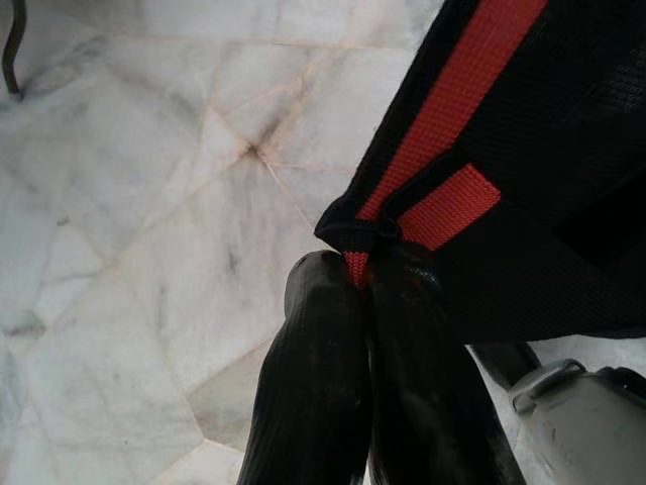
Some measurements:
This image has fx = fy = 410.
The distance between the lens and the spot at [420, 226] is 93 mm.
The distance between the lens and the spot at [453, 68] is 75 mm.
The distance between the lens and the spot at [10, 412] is 826 mm.
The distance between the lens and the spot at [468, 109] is 82 mm.
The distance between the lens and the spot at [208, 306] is 728 mm.
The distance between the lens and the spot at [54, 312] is 830 mm.
